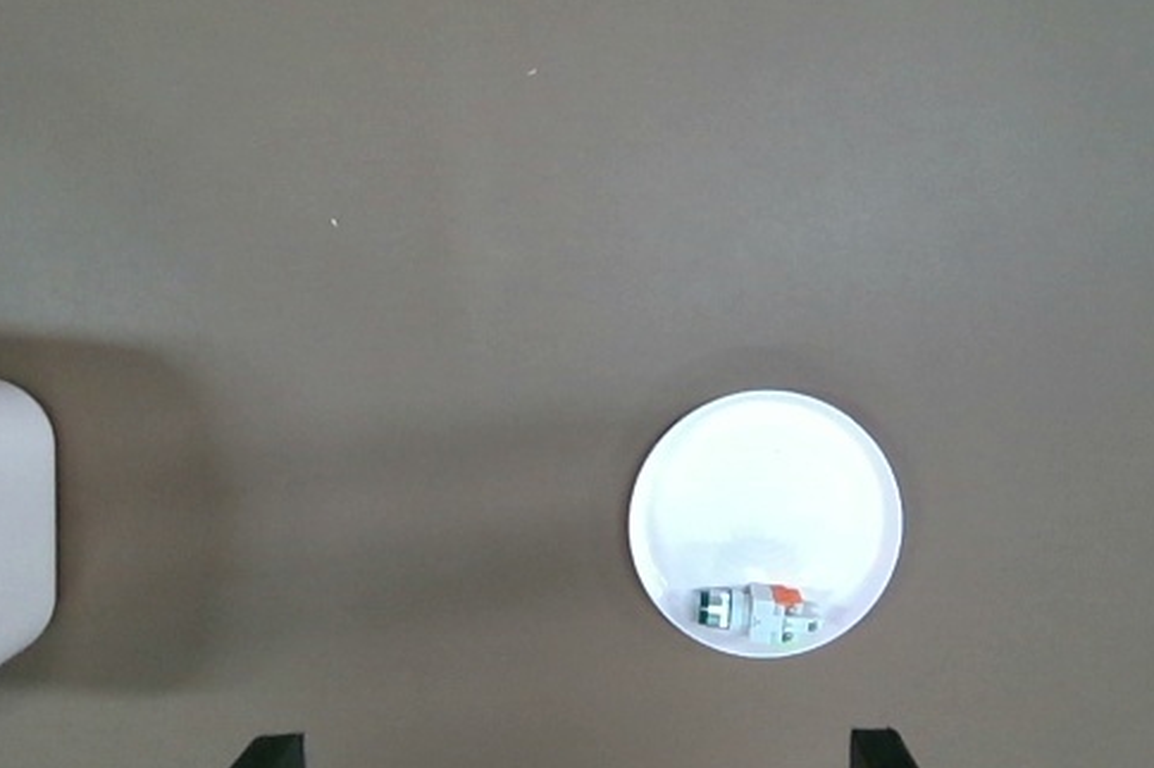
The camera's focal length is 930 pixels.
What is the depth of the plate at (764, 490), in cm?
63.3
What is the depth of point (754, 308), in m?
0.625
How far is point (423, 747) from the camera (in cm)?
66.4
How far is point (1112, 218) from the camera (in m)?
0.613
